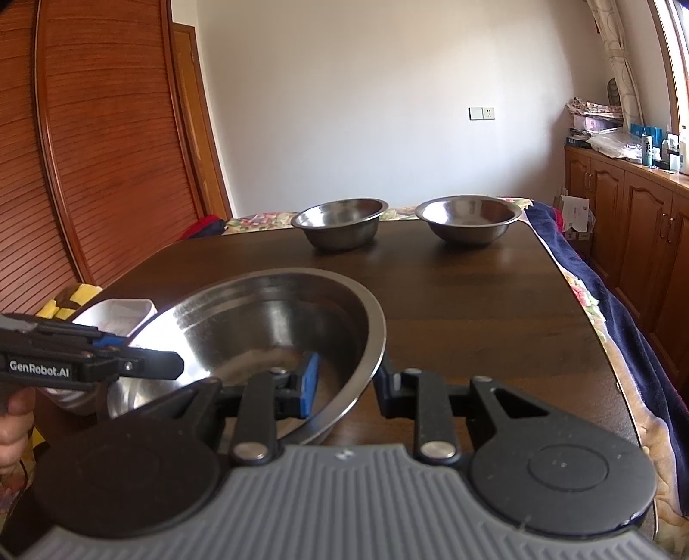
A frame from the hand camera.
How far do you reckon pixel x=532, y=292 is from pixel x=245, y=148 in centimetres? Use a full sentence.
A string stretched from pixel x=532, y=292 to pixel x=245, y=148 would measure 232.4 centimeters.
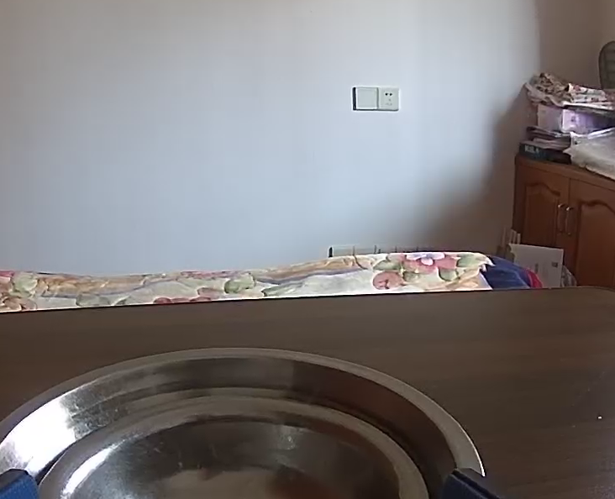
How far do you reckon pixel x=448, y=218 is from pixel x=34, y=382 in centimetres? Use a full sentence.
A string stretched from pixel x=448, y=218 to pixel x=34, y=382 would measure 209.7 centimeters.
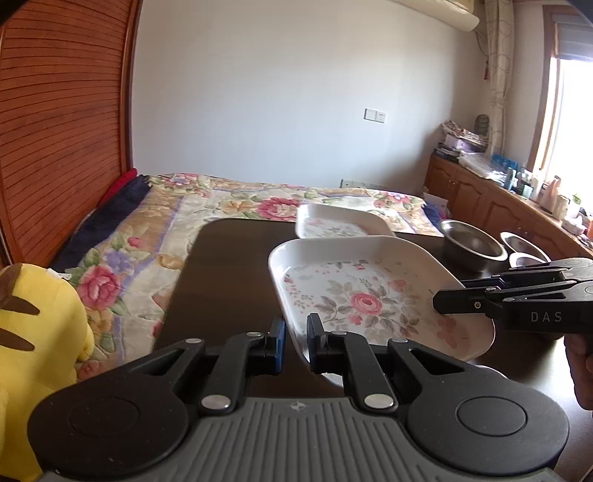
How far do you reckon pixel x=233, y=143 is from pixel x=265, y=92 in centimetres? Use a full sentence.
A string stretched from pixel x=233, y=143 to pixel x=265, y=92 would measure 43.1 centimeters.
